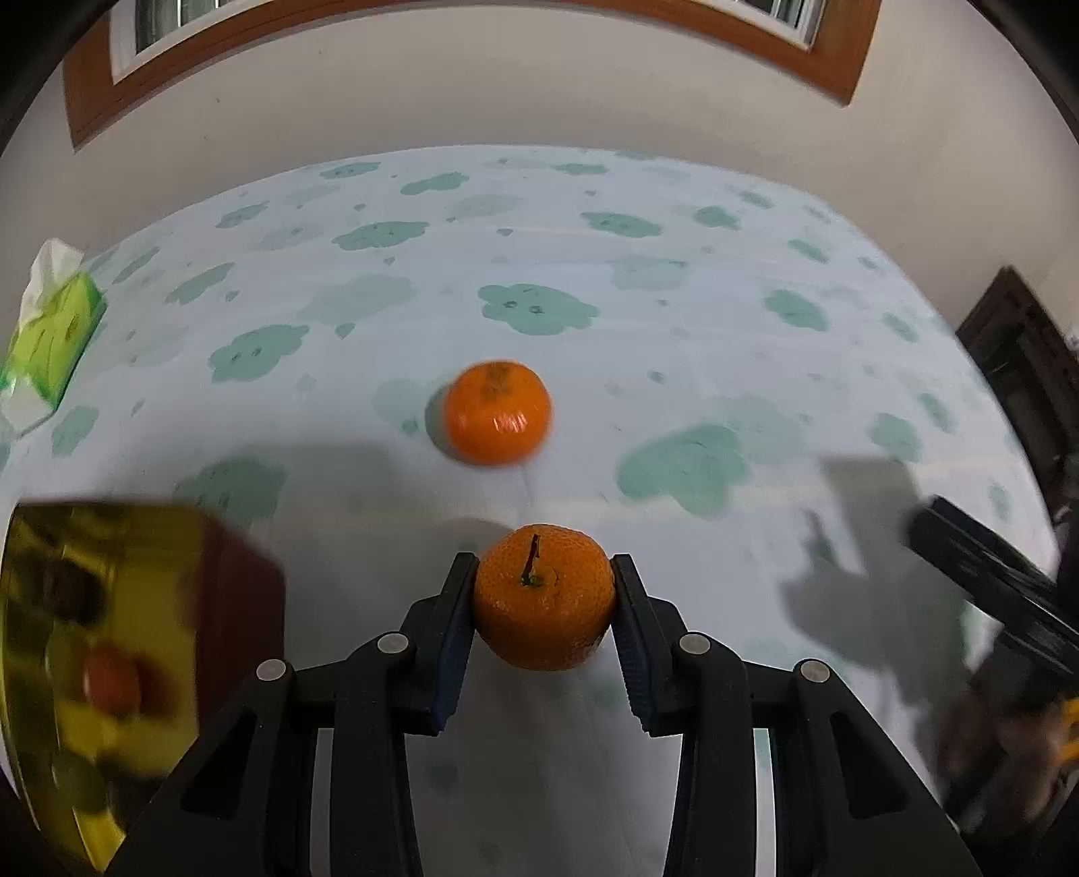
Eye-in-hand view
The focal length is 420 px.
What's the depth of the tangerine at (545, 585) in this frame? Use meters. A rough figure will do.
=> 0.09 meters, roughly.
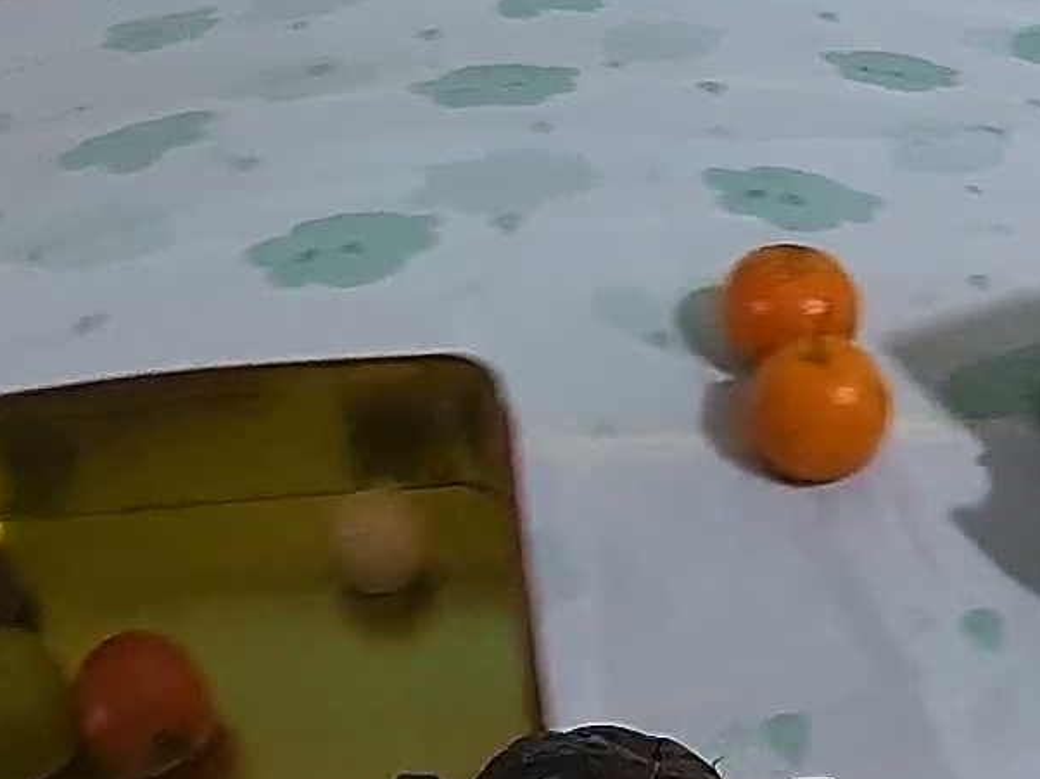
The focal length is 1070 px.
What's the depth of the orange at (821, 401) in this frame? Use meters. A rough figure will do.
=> 0.27 meters, roughly.
